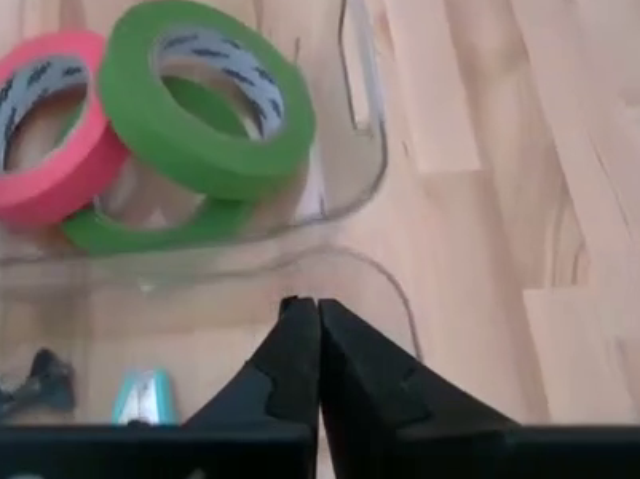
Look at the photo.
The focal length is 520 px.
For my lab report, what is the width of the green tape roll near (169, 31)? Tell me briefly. Around 0.115 meters across.
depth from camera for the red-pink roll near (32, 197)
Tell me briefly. Estimated at 0.255 meters.
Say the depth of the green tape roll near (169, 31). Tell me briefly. The depth is 0.275 meters.
